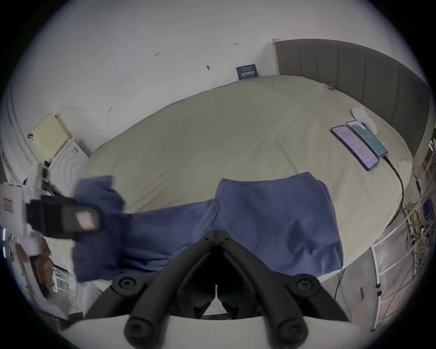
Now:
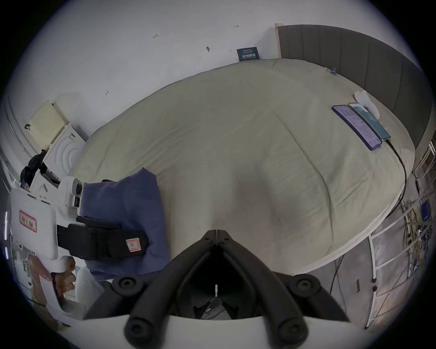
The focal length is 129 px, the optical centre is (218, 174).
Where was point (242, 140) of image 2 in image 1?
[245, 172]
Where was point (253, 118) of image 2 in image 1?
[255, 147]
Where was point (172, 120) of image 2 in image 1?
[176, 146]
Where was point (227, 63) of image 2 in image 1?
[227, 82]
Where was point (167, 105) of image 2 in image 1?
[170, 128]
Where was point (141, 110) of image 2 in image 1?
[144, 130]
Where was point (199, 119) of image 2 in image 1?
[203, 147]
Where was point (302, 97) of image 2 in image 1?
[301, 120]
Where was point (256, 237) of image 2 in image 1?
hidden
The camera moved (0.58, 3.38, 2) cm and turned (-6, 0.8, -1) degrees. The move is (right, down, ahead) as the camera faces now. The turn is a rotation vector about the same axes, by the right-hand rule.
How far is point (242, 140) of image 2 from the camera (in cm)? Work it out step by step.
In image 1: (245, 172)
Lens distortion: small
Corrected for the turn = (245, 172) rotated by (6, -0.8, 1) degrees = (243, 159)
Disparity in y = 159 - 140 = 19 px
Pixels from centre = 159 - 174 = -15 px
Depth = (focal length · move down - pixels from centre · move ahead) / disparity = (129 · 3.38 - (-15) · 2) / 19 = (436.02 - (-30)) / 19 = 466.02 / 19 = 24.5 cm
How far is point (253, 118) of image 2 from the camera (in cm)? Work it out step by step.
In image 1: (255, 147)
Lens distortion: too large to triangulate
Depth by eye ≈ 26.8 cm
